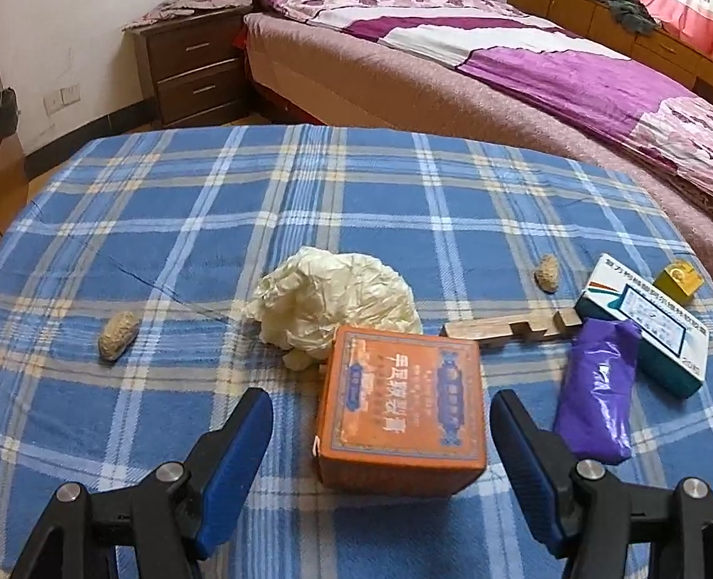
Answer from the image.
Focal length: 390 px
How far does the nightstand near (x=190, y=62) lie from the point of view of this shot? (Unit: millimeters) No need to be exact. 1211
Any idea how far the orange box near (x=403, y=413) is from the purple wrapper near (x=598, y=388)? (Unit: millimeters) No need to be exact. 96
By how much does the camera's distance to the bed near (x=516, y=62) exceed its distance to the orange box near (x=403, y=413)? (Unit: millimeters) No need to be exact. 616
how far between the blue plaid table near (x=140, y=231) and the nightstand near (x=190, y=62)
(Unit: millimeters) No need to be exact. 1408
From where this photo was taken, how far away is the small yellow box near (x=677, y=281)? (Unit: millimeters) No need to be exact. 191
Please tell me the depth of the purple wrapper near (x=598, y=388) as seen from the camera. (Unit: millimeters) No need to be exact. 137
Is the blue plaid table near (x=140, y=231) less than 120 mm out from the lens? No
For my depth test, please say which of the point at (x=160, y=2) and the point at (x=203, y=335) is the farther object. point at (x=160, y=2)
